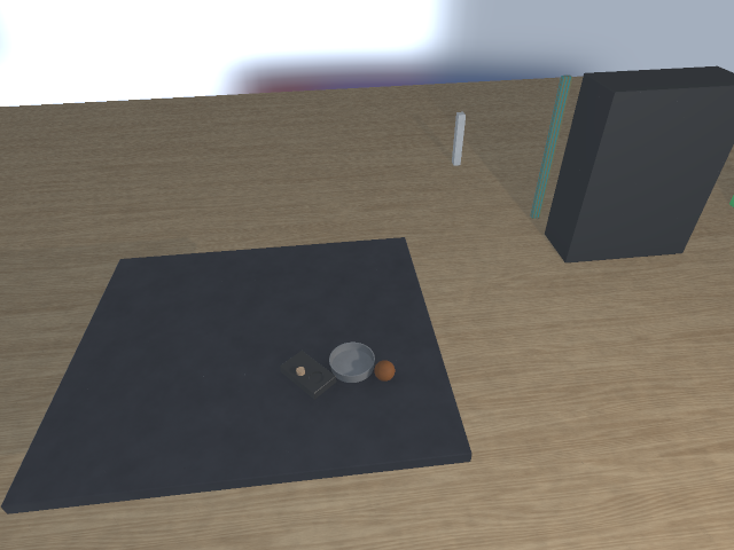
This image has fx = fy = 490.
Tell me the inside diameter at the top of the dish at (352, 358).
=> 3.7 in.
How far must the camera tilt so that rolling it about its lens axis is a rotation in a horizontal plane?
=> 52°.
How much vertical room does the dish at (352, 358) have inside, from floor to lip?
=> 0.8 in.
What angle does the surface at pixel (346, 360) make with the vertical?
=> 90°.
